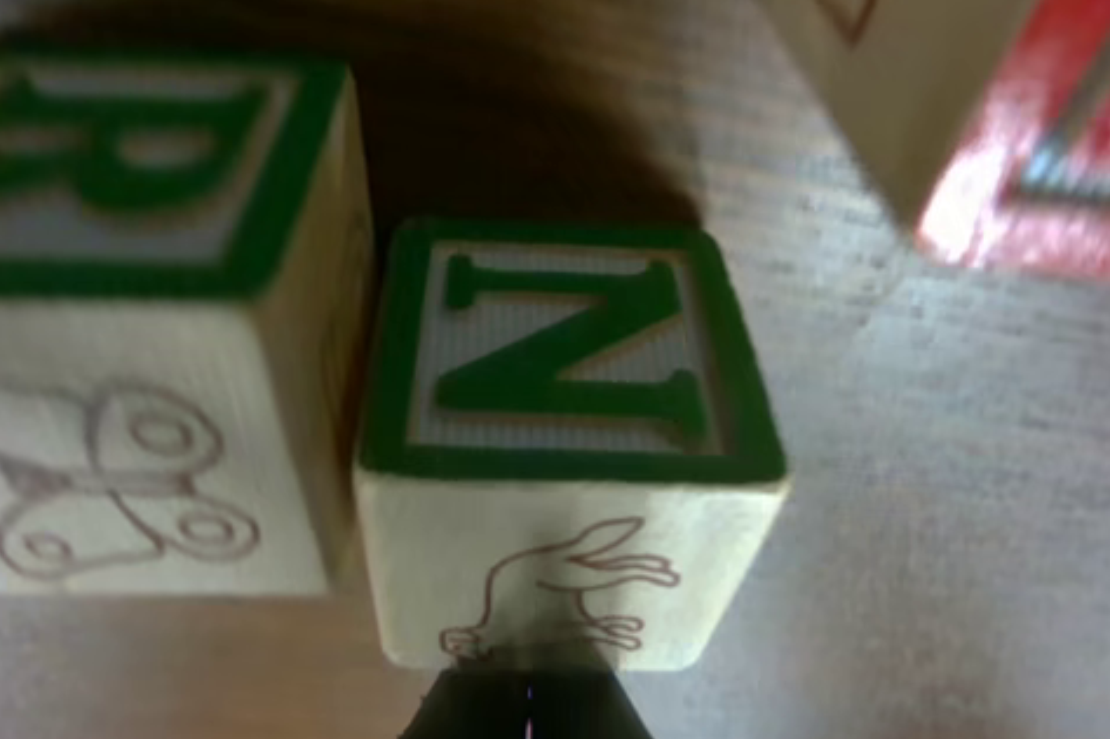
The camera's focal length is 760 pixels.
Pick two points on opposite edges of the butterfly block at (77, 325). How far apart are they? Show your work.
Real span ~ 4.0 cm
Edge pixels: (77, 50), (77, 592)
Span in the image = 592 - 50 = 542 px
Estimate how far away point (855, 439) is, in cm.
9.5
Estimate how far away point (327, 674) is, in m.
0.142
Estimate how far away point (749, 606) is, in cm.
12.6
